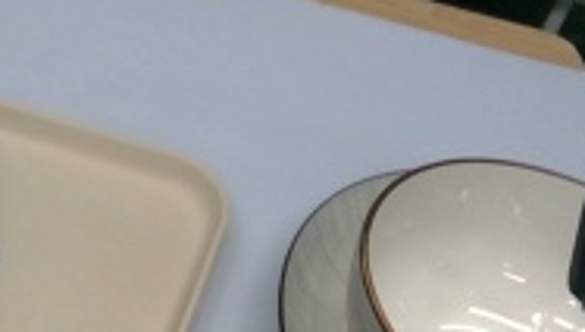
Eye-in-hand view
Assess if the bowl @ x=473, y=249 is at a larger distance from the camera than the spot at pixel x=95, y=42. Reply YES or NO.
NO.
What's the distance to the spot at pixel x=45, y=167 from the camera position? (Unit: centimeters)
Roughly 29.3 cm.
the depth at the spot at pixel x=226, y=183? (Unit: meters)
It's 0.316 m away.
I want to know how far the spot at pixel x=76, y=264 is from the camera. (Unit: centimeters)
Its depth is about 25.7 cm.
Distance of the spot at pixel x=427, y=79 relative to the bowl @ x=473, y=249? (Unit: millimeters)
~200 mm
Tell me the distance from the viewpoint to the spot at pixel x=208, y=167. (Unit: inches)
Roughly 12.6 in.
